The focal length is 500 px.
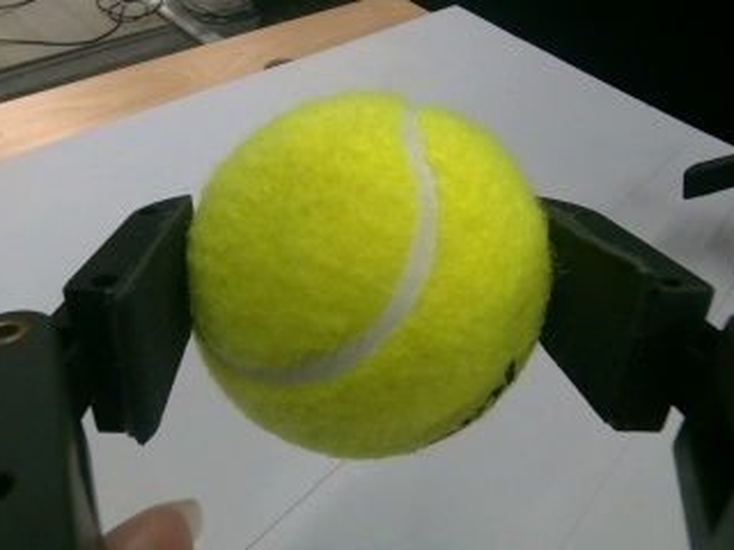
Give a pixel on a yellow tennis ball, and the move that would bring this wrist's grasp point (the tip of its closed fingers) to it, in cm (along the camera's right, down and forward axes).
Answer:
(347, 264), offset (0.1, 0.3, -3.0)

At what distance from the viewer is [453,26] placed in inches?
22.52

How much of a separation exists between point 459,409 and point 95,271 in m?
0.064

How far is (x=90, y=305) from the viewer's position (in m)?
0.071

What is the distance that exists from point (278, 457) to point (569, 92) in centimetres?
46.2

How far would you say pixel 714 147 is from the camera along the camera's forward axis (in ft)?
1.613

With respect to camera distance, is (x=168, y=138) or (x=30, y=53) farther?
(x=30, y=53)

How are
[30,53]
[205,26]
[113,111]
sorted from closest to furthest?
[113,111] < [30,53] < [205,26]

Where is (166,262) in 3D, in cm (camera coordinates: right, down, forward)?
(-3.6, -0.2, 8.6)

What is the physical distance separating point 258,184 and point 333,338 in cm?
2.9

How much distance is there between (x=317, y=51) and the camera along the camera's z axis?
20.83 inches

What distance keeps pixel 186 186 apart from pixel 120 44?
1.751 m

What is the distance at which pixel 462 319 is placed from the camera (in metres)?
0.079

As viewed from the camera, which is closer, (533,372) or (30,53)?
(533,372)

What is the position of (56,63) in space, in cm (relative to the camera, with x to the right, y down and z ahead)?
(-103.3, -70.6, 156.8)

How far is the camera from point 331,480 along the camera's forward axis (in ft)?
0.747

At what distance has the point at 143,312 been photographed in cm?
7.6

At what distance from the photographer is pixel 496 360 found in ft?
0.278
